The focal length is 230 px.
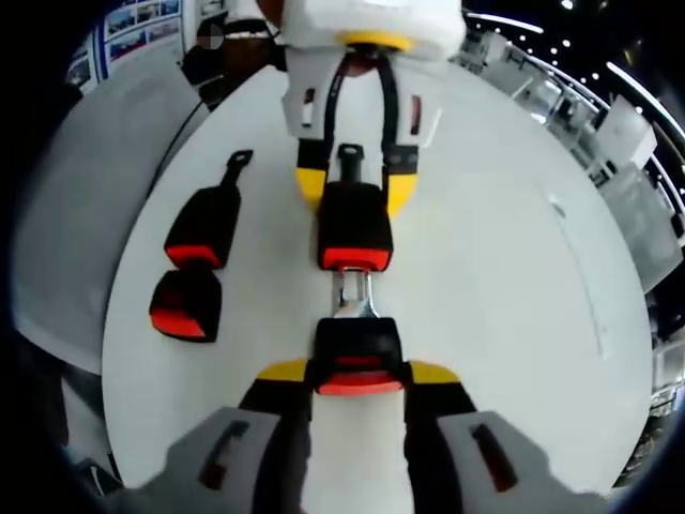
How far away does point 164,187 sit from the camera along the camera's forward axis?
19.3 centimetres

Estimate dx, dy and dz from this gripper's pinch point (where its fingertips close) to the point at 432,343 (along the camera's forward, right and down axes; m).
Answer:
(0.019, 0.054, -0.005)

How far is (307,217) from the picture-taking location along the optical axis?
0.607 feet

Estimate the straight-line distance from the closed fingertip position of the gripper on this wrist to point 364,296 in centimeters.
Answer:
4.7

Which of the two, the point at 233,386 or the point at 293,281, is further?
the point at 293,281

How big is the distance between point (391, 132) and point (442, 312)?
130 millimetres

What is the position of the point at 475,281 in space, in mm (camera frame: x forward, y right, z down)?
(172, 107, 16)

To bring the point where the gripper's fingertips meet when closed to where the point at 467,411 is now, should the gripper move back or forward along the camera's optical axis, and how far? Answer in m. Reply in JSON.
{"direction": "back", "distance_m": 0.067}

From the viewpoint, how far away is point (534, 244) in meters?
0.204

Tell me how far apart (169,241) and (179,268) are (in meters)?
0.024

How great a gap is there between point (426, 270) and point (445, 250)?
0.030m

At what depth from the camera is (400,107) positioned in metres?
0.107

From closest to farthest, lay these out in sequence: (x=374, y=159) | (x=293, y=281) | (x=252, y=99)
(x=293, y=281) < (x=374, y=159) < (x=252, y=99)

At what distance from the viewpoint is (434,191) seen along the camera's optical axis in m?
0.220

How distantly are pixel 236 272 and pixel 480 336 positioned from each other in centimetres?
19.4

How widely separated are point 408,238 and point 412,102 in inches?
4.32

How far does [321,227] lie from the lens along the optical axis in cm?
15.2

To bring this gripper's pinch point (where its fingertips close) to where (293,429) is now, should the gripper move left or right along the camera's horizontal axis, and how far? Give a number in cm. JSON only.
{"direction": "left", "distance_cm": 2.2}

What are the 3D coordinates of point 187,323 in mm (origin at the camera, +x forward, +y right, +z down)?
(106, -96, 37)

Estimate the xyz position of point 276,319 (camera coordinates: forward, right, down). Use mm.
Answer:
(143, -49, 38)

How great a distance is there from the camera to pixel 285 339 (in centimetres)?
13.7

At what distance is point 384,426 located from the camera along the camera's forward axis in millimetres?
115

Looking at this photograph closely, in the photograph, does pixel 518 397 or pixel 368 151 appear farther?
pixel 368 151

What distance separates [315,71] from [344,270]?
128mm

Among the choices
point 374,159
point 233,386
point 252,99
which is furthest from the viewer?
point 252,99

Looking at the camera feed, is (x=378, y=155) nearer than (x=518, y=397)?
No

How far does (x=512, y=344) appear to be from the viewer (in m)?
0.147
